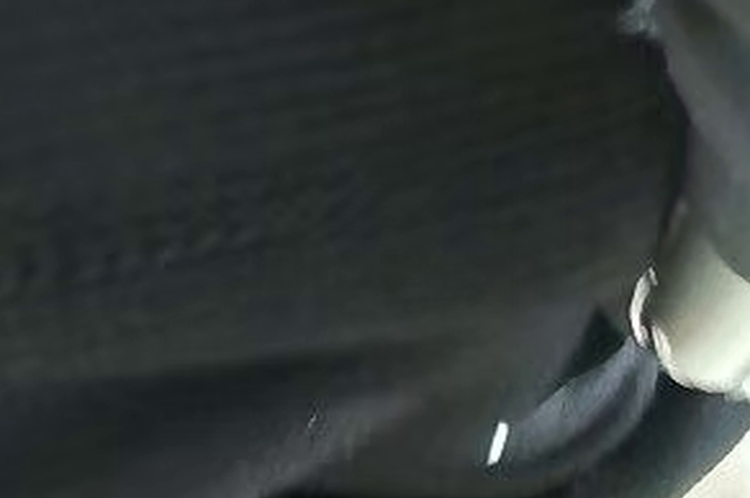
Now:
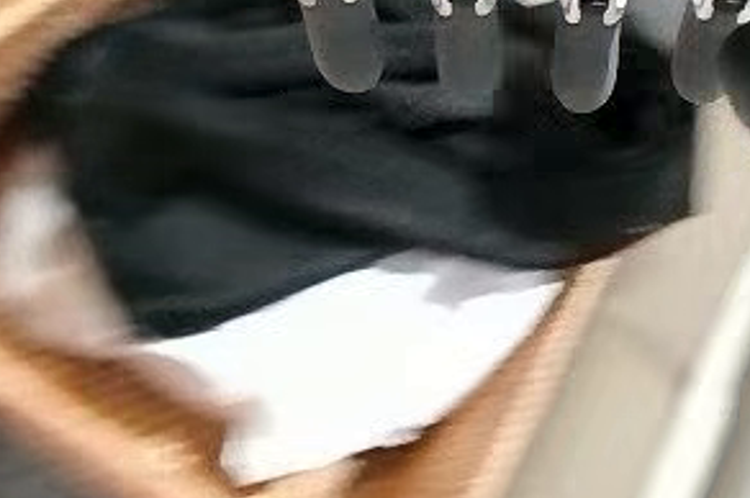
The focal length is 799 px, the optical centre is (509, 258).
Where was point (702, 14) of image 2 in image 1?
moved
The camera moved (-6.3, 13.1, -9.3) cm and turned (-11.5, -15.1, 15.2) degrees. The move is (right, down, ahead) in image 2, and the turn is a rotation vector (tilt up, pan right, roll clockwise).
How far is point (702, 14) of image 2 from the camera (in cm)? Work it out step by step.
In image 1: it moved, so can't triangulate
Depth by eye ≈ 14.5 cm
